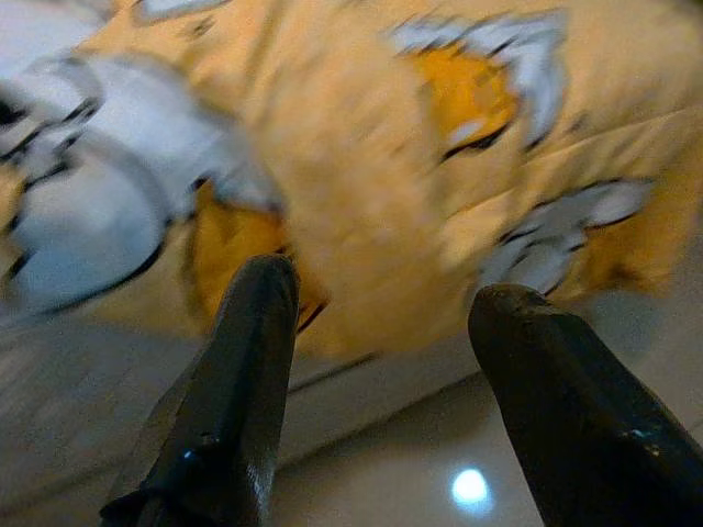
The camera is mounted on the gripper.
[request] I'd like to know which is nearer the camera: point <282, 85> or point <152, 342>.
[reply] point <282, 85>
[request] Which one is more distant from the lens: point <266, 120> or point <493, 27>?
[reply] point <493, 27>
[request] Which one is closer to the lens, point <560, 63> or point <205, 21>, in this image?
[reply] point <205, 21>
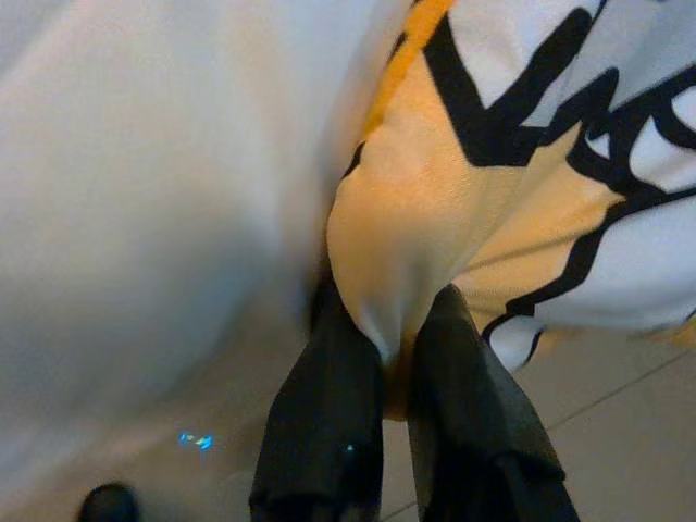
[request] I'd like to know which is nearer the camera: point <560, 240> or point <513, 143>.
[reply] point <513, 143>
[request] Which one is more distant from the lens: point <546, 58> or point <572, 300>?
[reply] point <572, 300>
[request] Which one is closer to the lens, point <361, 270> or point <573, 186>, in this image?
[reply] point <361, 270>
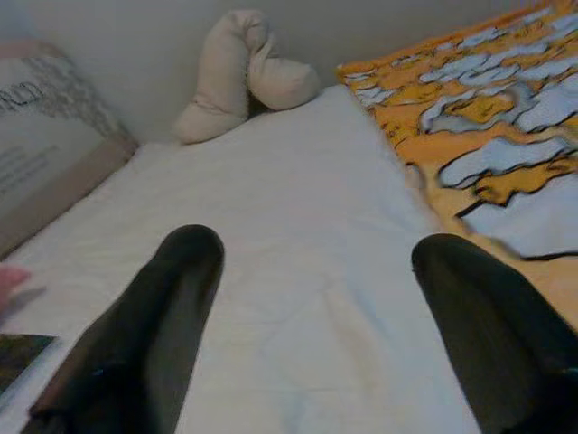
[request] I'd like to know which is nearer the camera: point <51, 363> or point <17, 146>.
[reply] point <51, 363>
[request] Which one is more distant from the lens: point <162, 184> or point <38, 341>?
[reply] point <162, 184>
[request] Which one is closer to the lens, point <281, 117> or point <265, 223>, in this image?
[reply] point <265, 223>
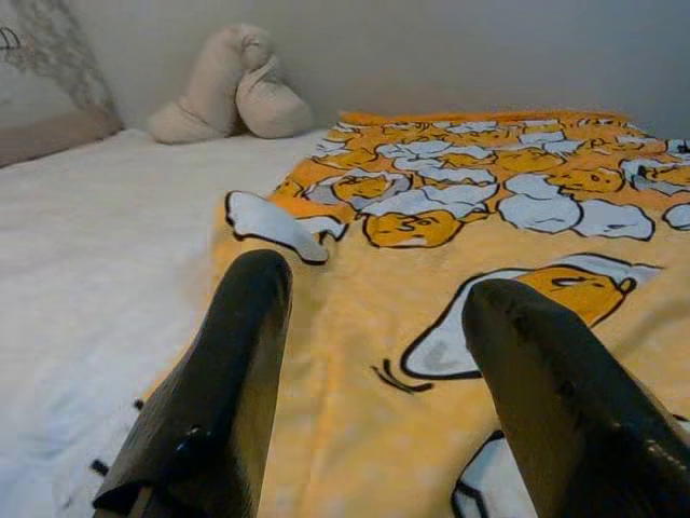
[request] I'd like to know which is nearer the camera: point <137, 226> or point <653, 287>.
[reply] point <653, 287>
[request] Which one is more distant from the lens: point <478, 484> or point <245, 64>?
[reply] point <245, 64>
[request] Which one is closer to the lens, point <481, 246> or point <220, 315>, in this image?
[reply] point <220, 315>
